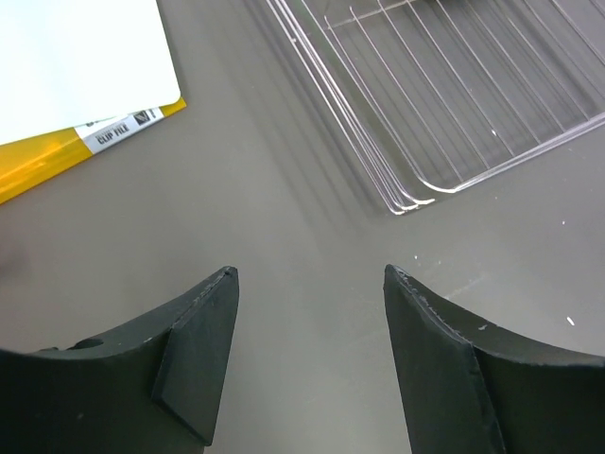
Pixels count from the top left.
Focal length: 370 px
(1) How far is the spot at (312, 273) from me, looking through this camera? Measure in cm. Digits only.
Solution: 31.2
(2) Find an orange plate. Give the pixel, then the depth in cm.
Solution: Not in frame.
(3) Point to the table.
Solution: (285, 189)
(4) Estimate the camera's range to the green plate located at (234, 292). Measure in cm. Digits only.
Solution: Not in the image.
